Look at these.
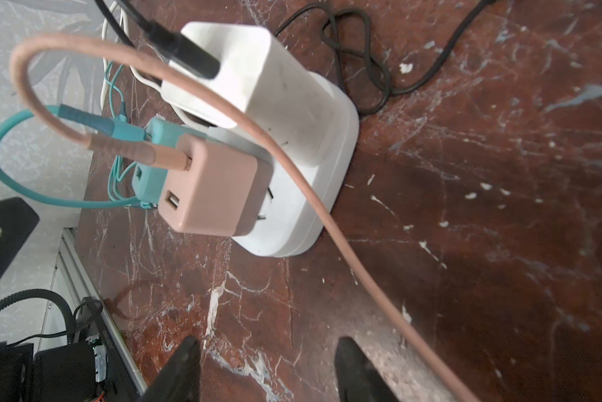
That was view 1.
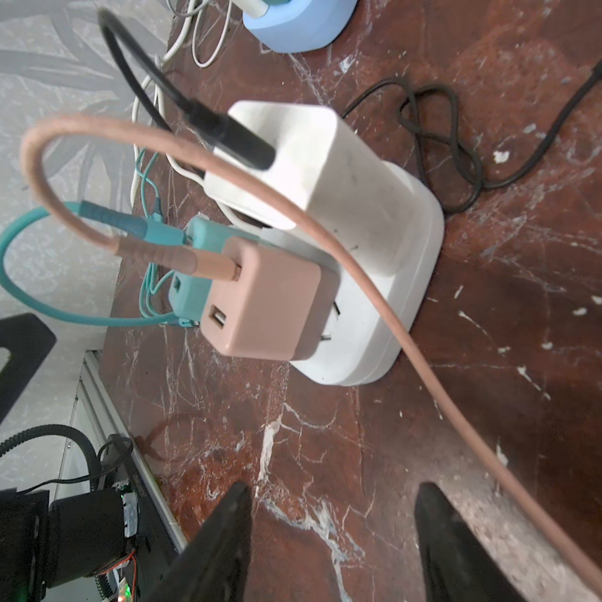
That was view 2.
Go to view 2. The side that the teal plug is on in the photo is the left.
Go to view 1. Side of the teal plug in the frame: left.
